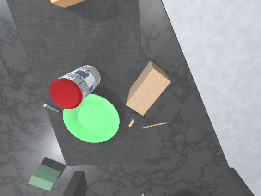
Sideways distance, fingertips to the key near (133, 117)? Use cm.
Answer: Around 2.7 cm to the left.
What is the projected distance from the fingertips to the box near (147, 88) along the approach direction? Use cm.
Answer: About 19.6 cm along the axis.
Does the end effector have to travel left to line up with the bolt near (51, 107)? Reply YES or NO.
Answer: YES
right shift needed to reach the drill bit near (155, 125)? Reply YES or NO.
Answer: YES
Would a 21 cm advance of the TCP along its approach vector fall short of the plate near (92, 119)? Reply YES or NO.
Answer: YES
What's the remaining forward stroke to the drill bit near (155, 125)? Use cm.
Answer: 28.7 cm from the fingertips.
